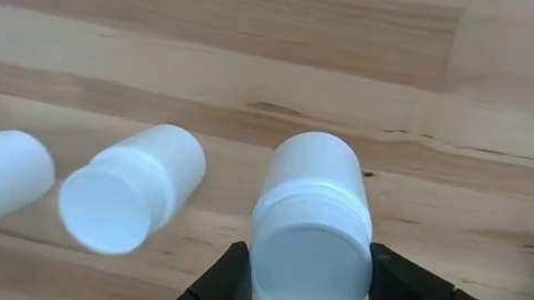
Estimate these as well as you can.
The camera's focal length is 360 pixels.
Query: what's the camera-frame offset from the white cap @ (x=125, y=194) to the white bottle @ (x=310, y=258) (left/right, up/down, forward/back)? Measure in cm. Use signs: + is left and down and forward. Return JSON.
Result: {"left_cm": -6.4, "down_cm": 1.7, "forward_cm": -3.2}
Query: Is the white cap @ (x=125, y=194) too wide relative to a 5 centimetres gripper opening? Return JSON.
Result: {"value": false}
